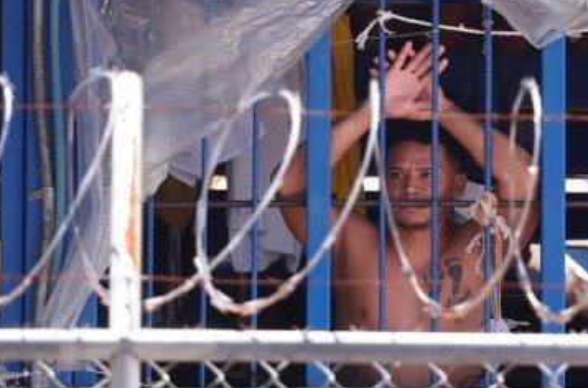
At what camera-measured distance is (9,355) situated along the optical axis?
5.88 meters

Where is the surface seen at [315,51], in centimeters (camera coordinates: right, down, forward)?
(7, -45, 1141)

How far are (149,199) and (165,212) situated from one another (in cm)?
117

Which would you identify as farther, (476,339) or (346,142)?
(346,142)

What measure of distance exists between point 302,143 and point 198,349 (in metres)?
5.80

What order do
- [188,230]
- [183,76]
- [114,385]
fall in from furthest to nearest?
[188,230] > [183,76] > [114,385]

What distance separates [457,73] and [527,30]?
3.08 m

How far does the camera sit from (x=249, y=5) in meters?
11.2

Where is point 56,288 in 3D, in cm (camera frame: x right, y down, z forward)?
(-71, 28, 1076)

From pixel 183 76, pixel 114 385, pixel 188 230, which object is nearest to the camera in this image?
pixel 114 385

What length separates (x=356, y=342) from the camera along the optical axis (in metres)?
5.95

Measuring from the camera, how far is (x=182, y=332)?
6.21m

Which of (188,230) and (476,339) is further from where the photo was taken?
(188,230)

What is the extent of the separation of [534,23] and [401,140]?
1.88m

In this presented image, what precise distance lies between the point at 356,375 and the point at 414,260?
52cm

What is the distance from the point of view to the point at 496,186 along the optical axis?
40.8 ft

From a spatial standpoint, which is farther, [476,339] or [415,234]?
[415,234]

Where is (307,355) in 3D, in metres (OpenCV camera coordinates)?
(0.02, 0.27, 5.91)

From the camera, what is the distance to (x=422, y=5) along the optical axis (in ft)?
44.4

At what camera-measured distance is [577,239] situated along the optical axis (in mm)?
15633

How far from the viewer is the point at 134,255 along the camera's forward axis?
5.96 m

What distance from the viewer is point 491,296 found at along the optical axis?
1148 centimetres

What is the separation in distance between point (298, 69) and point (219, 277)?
4.74ft
